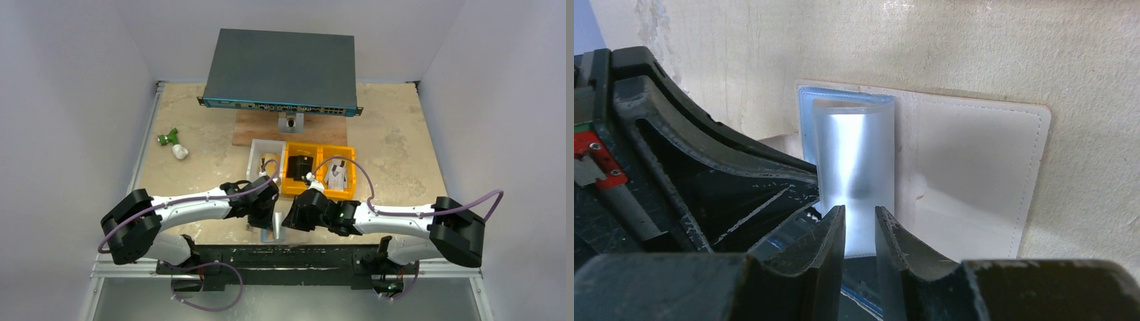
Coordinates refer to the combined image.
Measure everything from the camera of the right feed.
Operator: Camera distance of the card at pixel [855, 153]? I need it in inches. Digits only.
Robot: 6.2
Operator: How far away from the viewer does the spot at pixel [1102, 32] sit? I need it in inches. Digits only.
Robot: 4.1
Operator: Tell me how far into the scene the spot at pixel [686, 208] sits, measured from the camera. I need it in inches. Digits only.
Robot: 4.4
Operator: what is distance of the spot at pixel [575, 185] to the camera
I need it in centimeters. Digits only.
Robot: 8.0
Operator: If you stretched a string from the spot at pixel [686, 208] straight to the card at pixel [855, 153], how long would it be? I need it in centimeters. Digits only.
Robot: 8.2
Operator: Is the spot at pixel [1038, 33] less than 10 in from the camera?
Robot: Yep.
